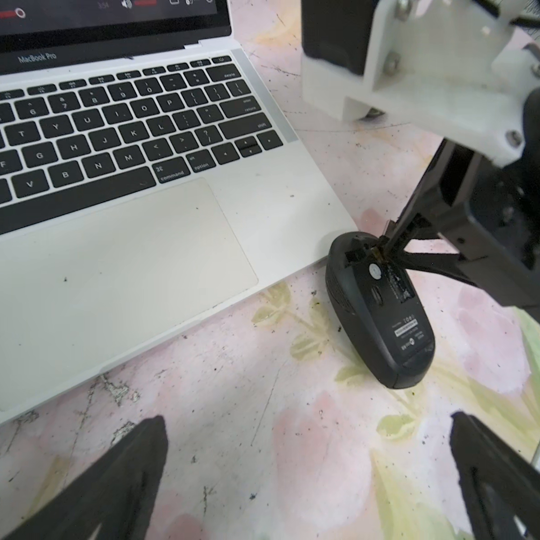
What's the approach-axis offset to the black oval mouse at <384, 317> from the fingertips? 87 mm ahead.
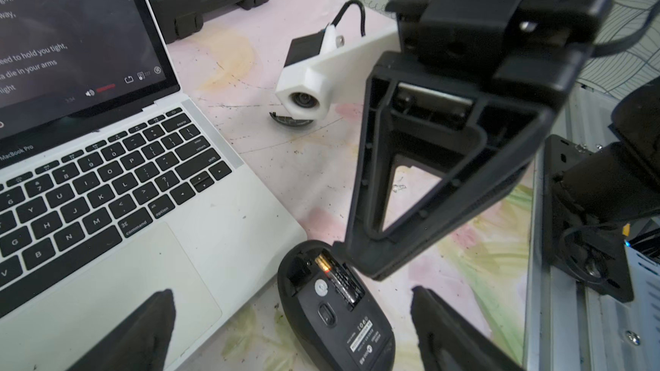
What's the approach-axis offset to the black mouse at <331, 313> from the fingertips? 47 mm ahead.
